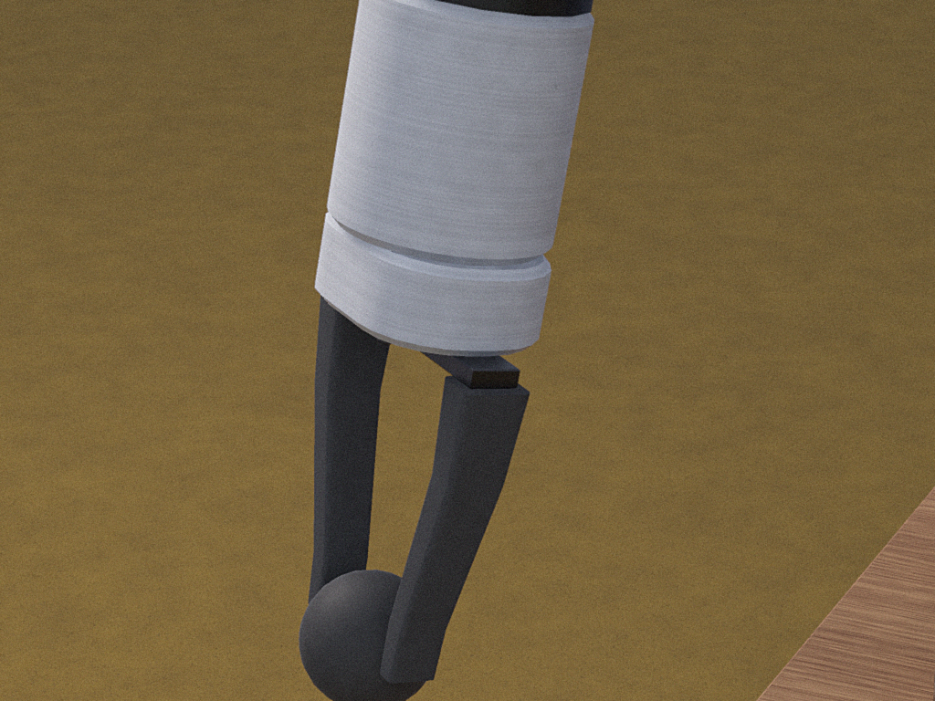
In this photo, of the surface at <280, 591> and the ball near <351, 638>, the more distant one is the surface at <280, 591>.
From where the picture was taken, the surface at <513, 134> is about 0.7 m away.
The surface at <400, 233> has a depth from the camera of 0.7 m.
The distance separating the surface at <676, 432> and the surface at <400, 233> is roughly 2.5 m.
